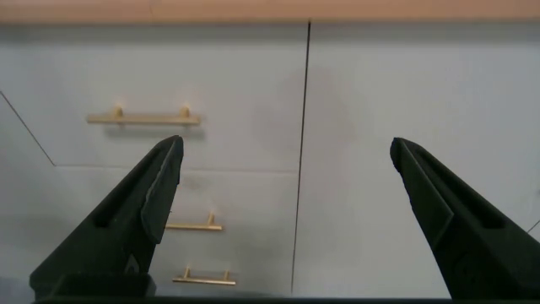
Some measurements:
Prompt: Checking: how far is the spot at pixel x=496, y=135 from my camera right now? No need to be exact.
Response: 0.37 metres

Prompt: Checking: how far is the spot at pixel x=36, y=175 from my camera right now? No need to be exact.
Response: 0.45 metres

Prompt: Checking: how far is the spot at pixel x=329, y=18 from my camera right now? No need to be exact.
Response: 0.26 metres

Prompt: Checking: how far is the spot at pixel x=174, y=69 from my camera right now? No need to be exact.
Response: 0.32 metres

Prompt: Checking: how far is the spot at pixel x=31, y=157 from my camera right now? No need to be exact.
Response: 0.43 metres

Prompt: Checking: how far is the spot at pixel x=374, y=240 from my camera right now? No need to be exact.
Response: 0.58 metres

